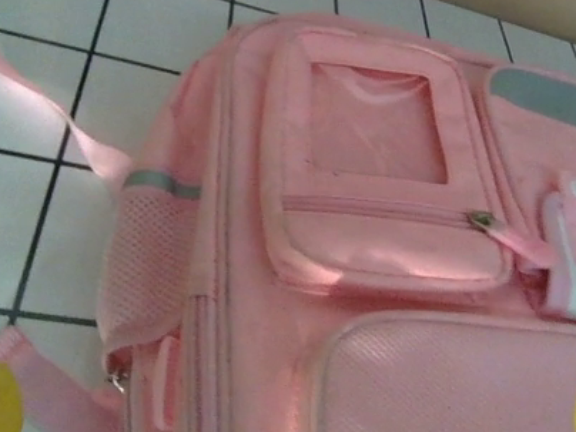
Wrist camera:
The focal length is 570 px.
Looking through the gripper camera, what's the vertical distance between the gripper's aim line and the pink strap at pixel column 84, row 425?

156 millimeters down

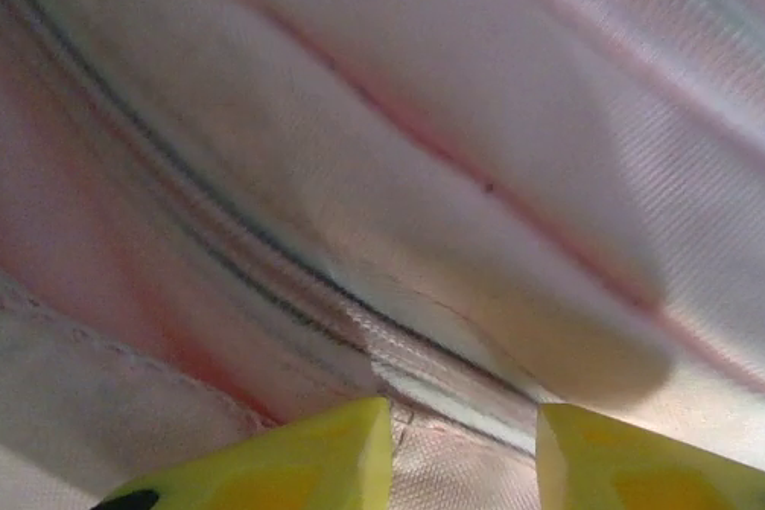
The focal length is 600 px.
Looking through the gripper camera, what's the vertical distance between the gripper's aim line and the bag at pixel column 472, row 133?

42 millimeters up

